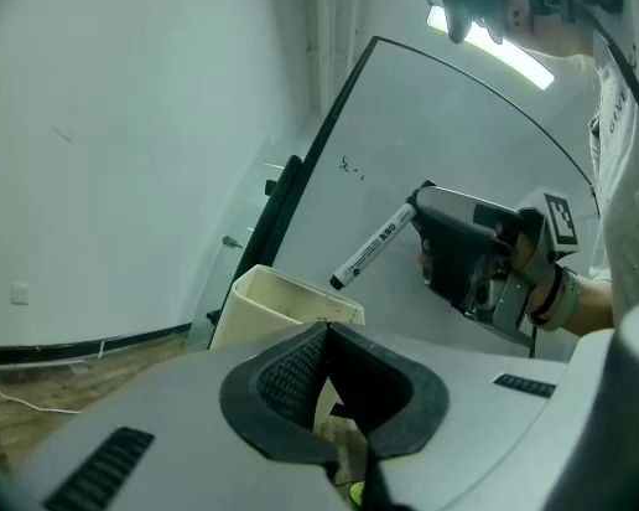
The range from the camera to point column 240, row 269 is 9.6 inches.
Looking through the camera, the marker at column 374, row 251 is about 6.9 inches away.
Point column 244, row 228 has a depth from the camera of 79.0 inches.
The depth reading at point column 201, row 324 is 72.0 inches.
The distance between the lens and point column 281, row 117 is 75.6 inches.
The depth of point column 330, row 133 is 11.3 inches.
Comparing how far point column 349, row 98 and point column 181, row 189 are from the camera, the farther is point column 181, row 189.
